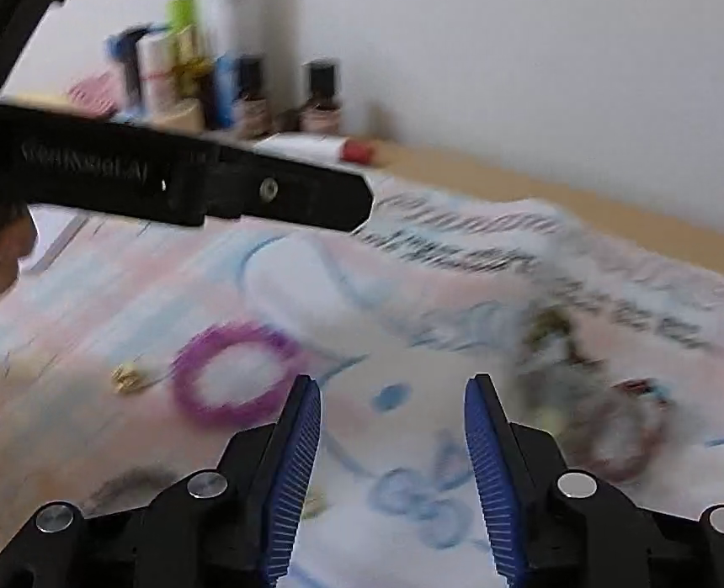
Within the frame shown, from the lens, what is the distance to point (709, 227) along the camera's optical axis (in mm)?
389

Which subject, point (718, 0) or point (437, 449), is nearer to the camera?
point (437, 449)

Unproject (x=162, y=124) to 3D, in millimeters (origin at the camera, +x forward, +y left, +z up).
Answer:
(431, 185, 153)

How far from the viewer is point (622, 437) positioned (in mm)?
222

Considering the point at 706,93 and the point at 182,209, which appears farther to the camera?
the point at 706,93

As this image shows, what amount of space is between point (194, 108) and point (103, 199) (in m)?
0.403

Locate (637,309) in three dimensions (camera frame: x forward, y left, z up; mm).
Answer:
(295, -174, -11)

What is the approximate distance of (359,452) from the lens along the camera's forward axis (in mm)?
223

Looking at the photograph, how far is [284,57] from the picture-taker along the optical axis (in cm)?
52.2

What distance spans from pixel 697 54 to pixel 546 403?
1.038 feet

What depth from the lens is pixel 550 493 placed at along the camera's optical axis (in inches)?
2.91

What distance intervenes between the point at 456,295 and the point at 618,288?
0.111 m

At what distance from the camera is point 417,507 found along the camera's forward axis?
0.197 metres

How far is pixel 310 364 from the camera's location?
0.268 meters

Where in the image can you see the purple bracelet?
[235, 372]

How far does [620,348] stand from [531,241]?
97mm

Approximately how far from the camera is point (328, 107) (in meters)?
0.467

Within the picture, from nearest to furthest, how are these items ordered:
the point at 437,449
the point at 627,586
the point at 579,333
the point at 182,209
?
the point at 627,586
the point at 182,209
the point at 437,449
the point at 579,333
